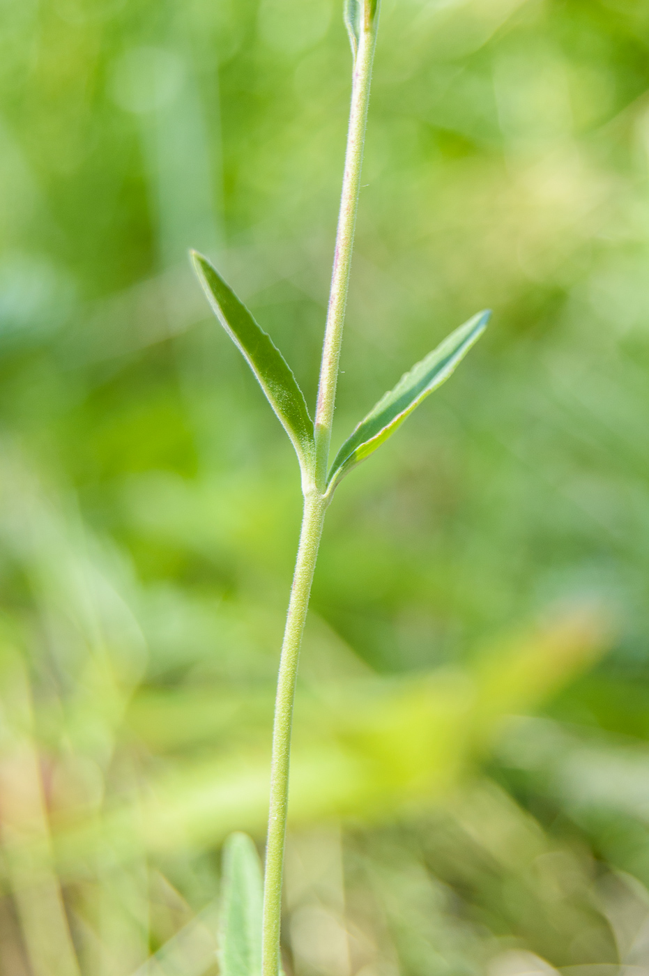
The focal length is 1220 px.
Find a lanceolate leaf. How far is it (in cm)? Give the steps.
Pixel: (260, 360)
Edge pixels: (193, 251), (312, 463)
Span in pixels = √((312 - 193)² + (463 - 251)²) = 243 px
Actual span ≈ 3.3 cm
Depth = focal length · actual span / span in pixels = 1220 · 3.3 / 243 = 16.6 cm
